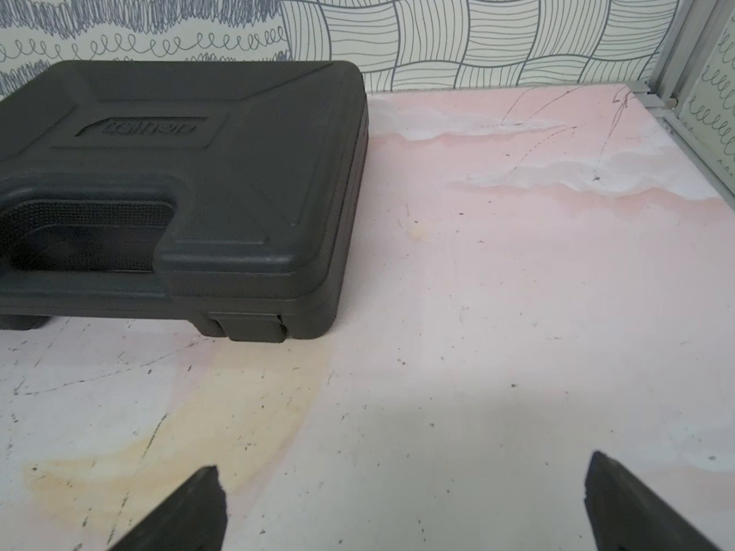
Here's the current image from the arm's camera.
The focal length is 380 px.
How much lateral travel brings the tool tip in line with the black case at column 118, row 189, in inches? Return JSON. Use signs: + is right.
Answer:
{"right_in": -6}
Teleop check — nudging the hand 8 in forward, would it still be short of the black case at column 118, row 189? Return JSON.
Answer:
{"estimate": false}
